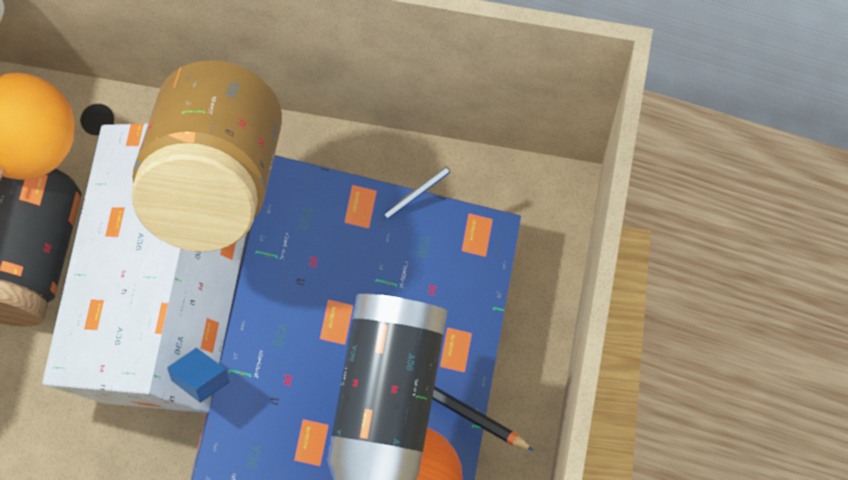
**How far does the camera sit from the box @ column 134, row 295?
[1] 343.4 cm [2] 237.4 cm [3] 113.4 cm [4] 164.0 cm**
3

**As seen in the photo, which lies farther from the camera: the jar @ column 206, row 156 or the point at column 16, row 1?
[1] the point at column 16, row 1 [2] the jar @ column 206, row 156**
1

**Compute the norm of the vector from the coin @ column 96, row 118 to the point at column 536, row 4.
[1] 28.1 cm [2] 45.2 cm**
2

**What depth would a depth sensor at the camera report for the coin @ column 96, row 118?
[1] 129.8 cm [2] 40.2 cm [3] 59.4 cm [4] 87.8 cm**
1

**Distance of the point at column 191, row 291 from the lens?
[1] 45.1 cm [2] 113.3 cm [3] 71.4 cm**
2

**At what distance from the camera does the point at column 128, row 131 appear?
[1] 73.2 cm [2] 118.3 cm**
2

